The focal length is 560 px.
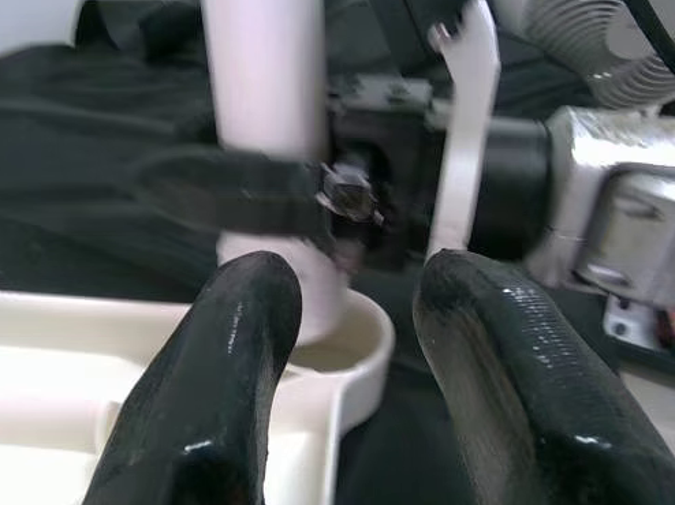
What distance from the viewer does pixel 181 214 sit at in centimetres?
17.6

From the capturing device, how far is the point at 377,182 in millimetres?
177

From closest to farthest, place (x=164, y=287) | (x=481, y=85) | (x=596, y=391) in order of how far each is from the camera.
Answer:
(x=596, y=391) < (x=481, y=85) < (x=164, y=287)

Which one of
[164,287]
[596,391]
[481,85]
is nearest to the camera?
[596,391]

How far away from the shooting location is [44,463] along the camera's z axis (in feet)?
0.628

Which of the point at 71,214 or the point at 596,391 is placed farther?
the point at 71,214

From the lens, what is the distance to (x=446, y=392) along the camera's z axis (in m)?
0.086

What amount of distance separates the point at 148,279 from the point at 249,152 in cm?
13.7

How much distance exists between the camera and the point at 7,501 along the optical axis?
18.0 cm

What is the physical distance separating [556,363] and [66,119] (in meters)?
0.454

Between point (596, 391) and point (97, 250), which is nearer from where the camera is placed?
point (596, 391)

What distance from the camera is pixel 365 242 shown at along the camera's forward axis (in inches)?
7.14

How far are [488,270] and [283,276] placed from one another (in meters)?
0.033

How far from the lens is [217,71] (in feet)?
0.579

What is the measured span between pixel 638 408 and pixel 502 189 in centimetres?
12.2

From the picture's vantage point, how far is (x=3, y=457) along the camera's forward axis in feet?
0.632

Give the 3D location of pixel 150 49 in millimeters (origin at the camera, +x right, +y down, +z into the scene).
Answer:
(-201, -219, 579)

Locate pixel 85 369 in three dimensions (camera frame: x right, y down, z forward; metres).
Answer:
(-0.101, 0.047, 0.217)

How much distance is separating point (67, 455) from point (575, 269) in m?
0.189

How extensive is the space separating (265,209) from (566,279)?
0.338ft

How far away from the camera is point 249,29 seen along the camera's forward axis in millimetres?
166

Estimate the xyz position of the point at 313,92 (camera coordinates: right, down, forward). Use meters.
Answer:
(-0.008, -0.052, 0.179)
